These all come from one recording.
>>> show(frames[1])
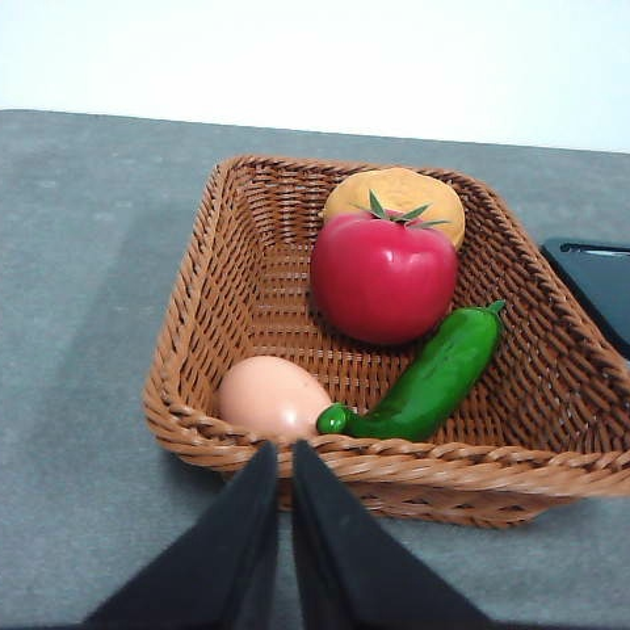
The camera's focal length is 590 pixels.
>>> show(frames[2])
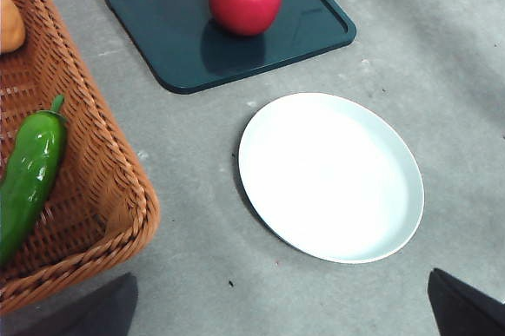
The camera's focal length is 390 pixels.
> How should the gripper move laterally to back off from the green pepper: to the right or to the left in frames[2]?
right
